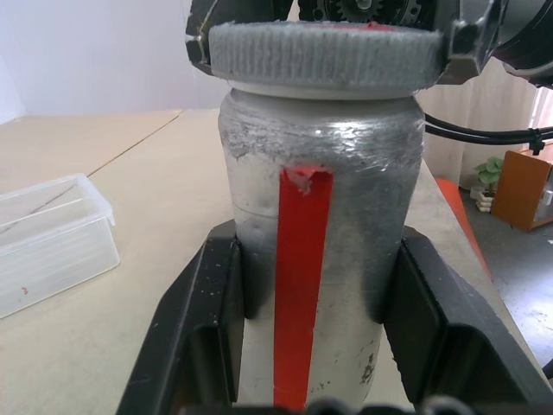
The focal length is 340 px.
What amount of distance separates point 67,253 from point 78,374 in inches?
3.55

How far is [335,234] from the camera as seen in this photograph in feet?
0.214

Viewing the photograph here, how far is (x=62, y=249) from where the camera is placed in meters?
0.221

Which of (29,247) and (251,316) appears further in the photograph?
(29,247)

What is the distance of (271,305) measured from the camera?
0.078 meters

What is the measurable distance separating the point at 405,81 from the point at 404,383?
0.201 feet

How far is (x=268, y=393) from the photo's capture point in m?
0.093

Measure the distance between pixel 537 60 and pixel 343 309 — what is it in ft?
0.724

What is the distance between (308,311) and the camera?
0.073 meters

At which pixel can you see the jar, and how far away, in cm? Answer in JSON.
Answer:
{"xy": [320, 250], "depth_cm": 6.6}

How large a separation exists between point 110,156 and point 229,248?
43.1cm

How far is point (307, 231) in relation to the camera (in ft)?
0.211

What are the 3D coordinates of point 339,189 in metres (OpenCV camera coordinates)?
(0.011, -0.003, 0.062)

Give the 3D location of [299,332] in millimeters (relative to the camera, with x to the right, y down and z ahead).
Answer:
(5, 28, 76)

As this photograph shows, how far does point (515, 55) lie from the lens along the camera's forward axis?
8.04 inches

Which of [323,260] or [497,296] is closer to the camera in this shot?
[323,260]

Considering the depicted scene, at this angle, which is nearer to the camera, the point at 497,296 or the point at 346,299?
the point at 346,299

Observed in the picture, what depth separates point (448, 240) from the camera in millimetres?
229
